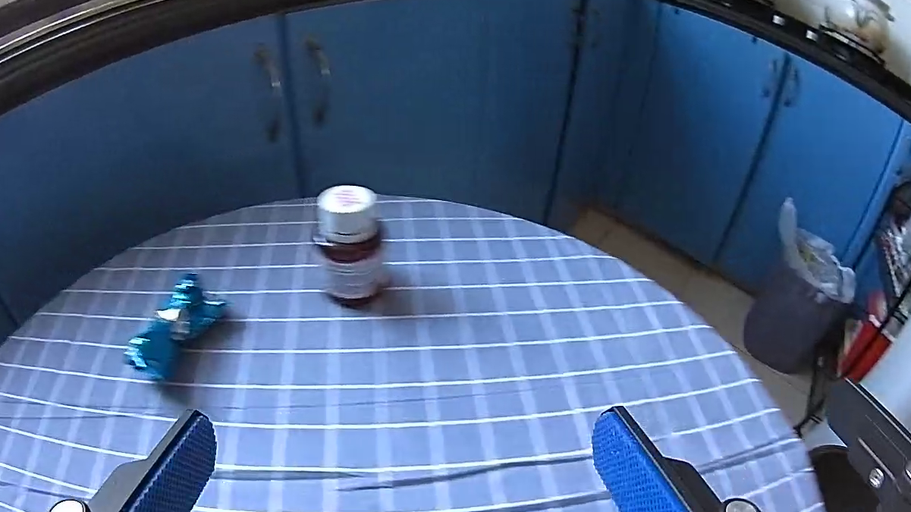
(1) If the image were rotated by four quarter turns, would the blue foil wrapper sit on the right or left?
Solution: left
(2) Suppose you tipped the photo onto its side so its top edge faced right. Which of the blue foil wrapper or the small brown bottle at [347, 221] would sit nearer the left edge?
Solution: the blue foil wrapper
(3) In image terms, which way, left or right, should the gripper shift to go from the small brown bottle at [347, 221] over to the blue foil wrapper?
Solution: left
